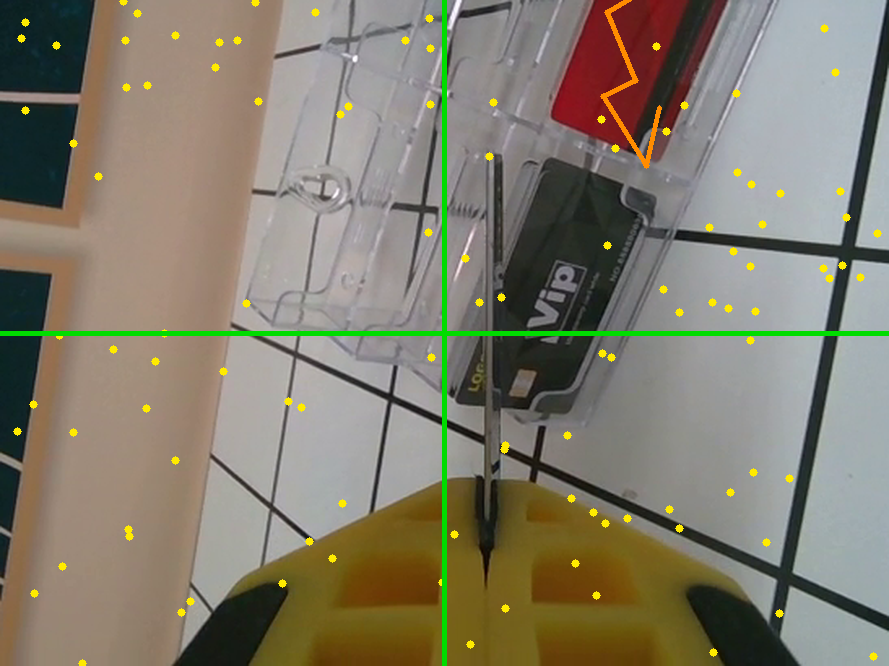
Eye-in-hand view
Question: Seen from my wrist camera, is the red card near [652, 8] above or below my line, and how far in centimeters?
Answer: Up by 5.9 centimeters

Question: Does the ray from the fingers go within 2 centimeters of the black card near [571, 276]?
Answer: No

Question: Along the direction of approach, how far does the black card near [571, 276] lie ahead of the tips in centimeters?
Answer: 13.8 centimeters

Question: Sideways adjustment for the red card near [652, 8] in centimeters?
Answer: Right by 5.5 centimeters

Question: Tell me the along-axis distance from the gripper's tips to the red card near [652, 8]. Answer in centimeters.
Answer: 15.8 centimeters

